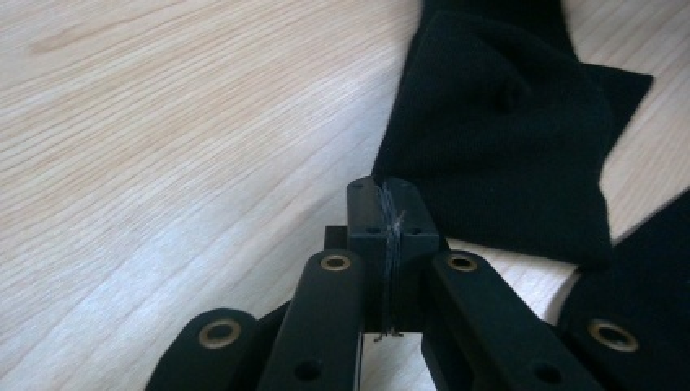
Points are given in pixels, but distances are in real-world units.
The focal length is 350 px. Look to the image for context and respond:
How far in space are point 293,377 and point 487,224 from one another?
7.2 centimetres

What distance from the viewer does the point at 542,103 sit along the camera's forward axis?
12.6 cm

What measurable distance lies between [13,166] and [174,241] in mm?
60

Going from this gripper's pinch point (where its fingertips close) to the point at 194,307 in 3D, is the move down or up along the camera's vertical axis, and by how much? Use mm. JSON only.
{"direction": "down", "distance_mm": 25}

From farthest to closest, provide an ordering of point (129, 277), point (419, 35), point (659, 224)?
point (419, 35) → point (659, 224) → point (129, 277)

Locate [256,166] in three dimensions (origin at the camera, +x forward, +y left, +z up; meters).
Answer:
(0.122, 0.031, 0.010)

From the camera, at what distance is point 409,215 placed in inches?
3.18

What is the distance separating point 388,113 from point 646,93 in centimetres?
11.5

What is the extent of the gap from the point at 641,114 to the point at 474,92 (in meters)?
0.085

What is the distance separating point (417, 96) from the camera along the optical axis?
0.113m

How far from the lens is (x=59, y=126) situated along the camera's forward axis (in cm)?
12.2

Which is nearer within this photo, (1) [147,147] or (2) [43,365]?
(2) [43,365]

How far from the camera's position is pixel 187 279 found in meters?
0.106

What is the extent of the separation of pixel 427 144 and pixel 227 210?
6.7 cm

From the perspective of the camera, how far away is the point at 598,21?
16.9 cm

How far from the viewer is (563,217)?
10.2cm

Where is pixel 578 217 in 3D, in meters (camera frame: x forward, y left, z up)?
(0.103, -0.068, -0.006)

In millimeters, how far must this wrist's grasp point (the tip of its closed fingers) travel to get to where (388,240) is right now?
36

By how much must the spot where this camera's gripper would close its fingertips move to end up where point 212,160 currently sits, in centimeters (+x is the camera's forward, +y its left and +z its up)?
(0.8, 5.5, 2.0)

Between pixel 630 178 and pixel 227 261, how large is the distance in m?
0.150

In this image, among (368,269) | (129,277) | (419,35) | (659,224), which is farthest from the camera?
(419,35)

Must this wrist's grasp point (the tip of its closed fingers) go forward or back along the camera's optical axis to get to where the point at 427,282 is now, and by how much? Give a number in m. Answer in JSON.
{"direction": "back", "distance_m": 0.041}

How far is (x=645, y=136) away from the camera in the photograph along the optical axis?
143mm

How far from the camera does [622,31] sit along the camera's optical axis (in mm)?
167

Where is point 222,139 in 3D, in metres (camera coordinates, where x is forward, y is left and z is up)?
(0.125, 0.044, 0.020)

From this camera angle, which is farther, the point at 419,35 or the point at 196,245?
the point at 419,35

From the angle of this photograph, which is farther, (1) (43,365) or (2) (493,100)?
(2) (493,100)
